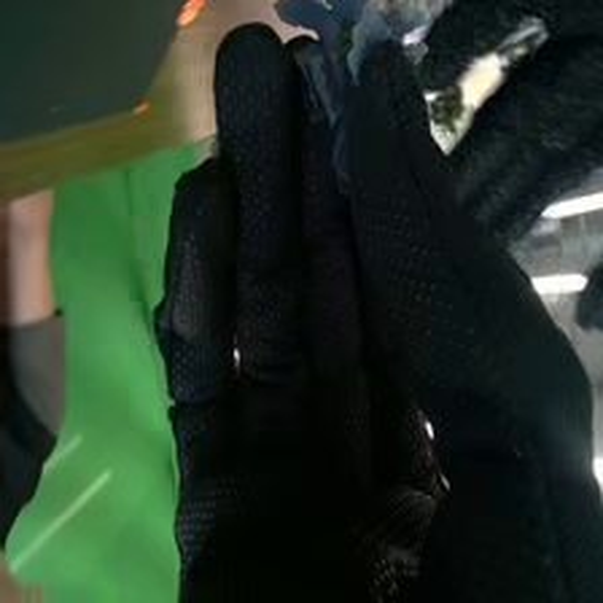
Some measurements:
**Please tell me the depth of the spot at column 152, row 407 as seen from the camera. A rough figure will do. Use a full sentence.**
The z-distance from the camera to the spot at column 152, row 407 is 122 cm.

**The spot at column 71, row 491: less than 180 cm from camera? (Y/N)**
Y.

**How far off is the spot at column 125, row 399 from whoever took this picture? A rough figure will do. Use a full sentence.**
The spot at column 125, row 399 is at a depth of 115 cm.

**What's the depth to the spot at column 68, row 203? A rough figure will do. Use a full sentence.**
Looking through the camera, the spot at column 68, row 203 is about 105 cm away.

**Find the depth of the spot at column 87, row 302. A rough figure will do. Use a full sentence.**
The z-distance from the camera to the spot at column 87, row 302 is 107 cm.

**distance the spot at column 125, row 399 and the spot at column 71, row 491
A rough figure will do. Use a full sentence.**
The direct distance between the spot at column 125, row 399 and the spot at column 71, row 491 works out to 23 cm.

